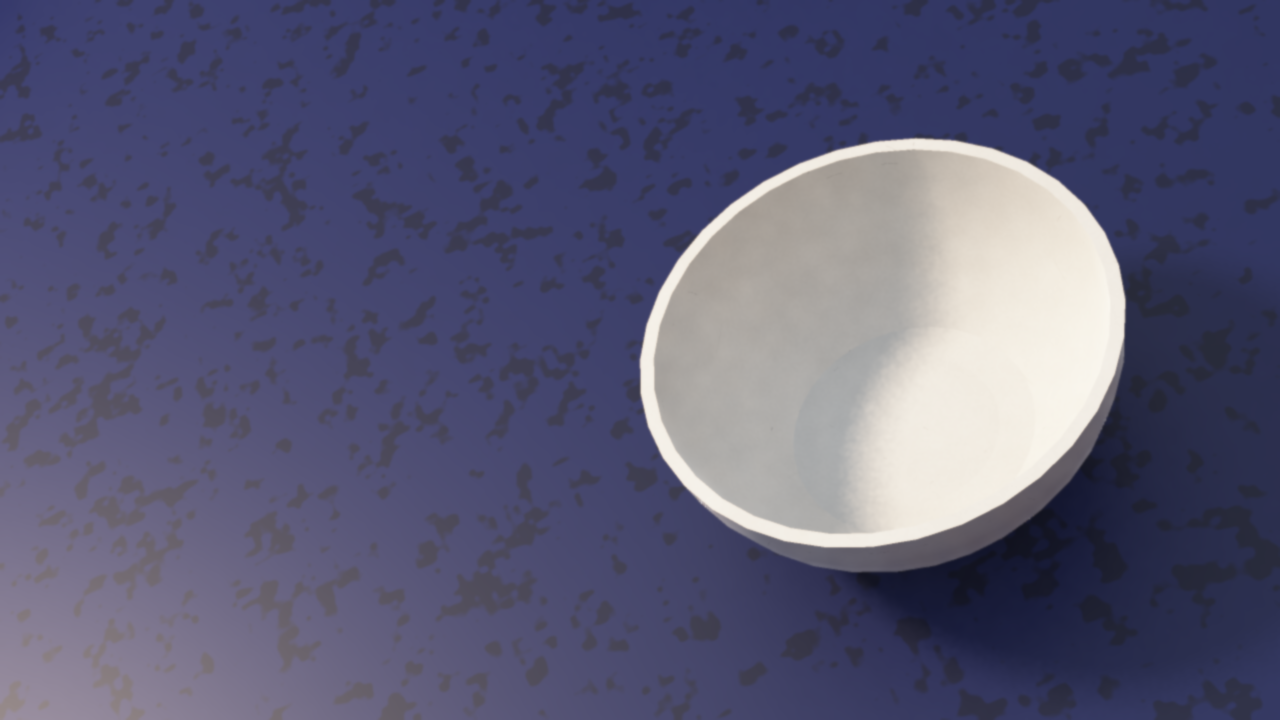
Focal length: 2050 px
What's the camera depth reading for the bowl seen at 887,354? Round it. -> Roughly 48 centimetres.
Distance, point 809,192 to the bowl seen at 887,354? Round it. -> Best guess: 4 centimetres.
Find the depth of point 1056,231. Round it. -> I'd estimate 45 centimetres.
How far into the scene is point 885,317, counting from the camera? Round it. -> 48 centimetres.
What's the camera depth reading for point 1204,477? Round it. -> I'd estimate 44 centimetres.
